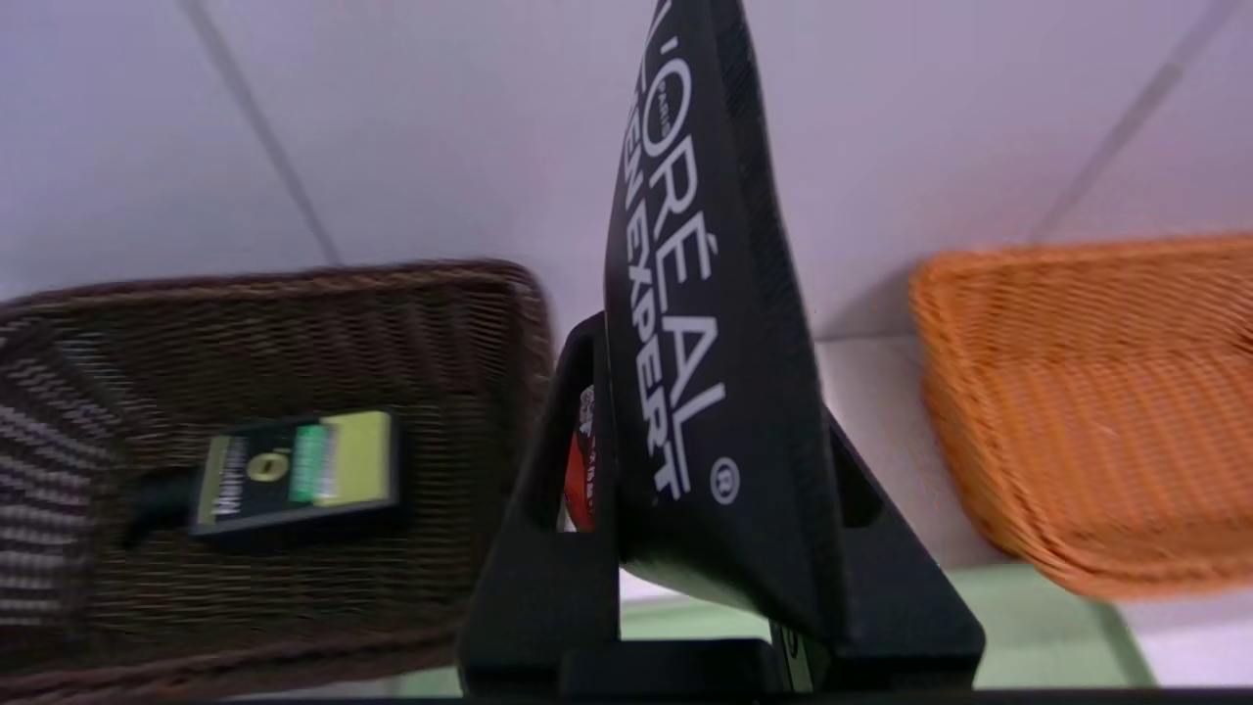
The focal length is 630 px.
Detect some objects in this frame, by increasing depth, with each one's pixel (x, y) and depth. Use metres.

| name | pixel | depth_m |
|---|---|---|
| light green tray | [1040, 634] | 0.337 |
| dark brown wicker basket | [101, 388] | 0.360 |
| orange wicker basket | [1090, 407] | 0.411 |

